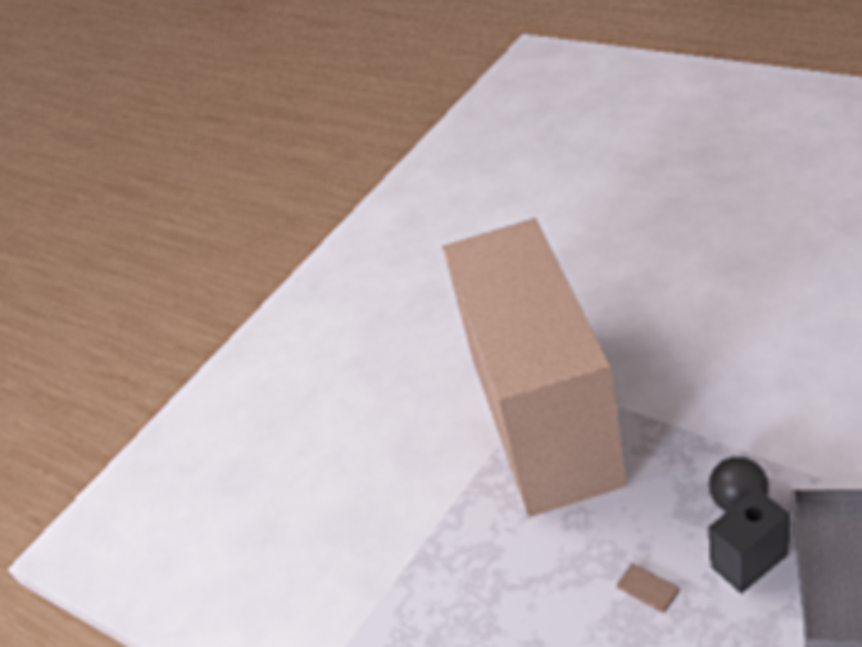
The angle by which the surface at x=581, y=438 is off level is 90 degrees.
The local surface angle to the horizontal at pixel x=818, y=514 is 1 degree.
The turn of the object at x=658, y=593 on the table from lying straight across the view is 40 degrees.
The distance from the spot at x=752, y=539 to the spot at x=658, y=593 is 4 inches.
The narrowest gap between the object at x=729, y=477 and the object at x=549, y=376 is 3 inches.
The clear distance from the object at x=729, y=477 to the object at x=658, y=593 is 3 inches.
